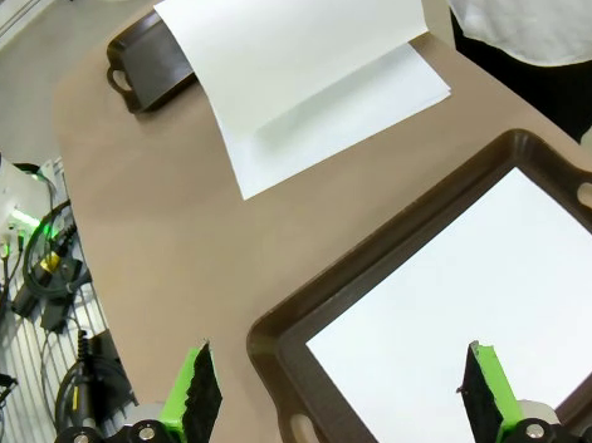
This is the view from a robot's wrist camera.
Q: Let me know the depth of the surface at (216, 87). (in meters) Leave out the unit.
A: 0.474
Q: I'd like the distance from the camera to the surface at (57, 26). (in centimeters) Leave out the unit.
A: 316.9
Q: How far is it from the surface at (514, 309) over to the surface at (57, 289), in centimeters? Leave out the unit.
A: 77.3
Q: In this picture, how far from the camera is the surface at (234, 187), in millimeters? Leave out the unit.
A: 590
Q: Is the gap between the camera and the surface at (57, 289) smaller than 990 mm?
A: Yes.
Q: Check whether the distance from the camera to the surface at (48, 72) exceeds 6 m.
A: No.
